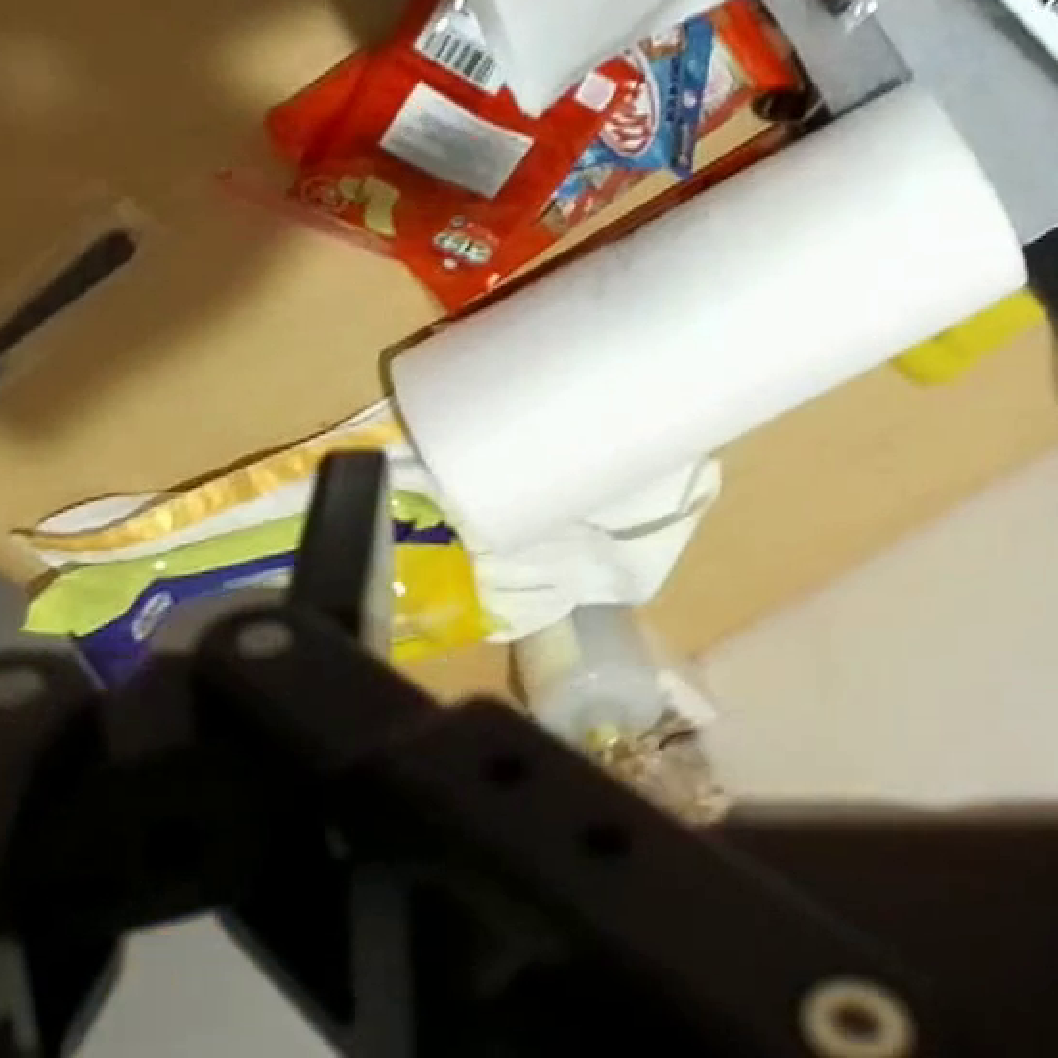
**Is the paper roll narrow enough to go between the gripper's fingers at their full opening of 60 millimetres?
(A) No (B) Yes**
(A) No

**Horizontal centring check: should the paper roll move left or right, with the camera held still?
(A) left (B) right**
(A) left

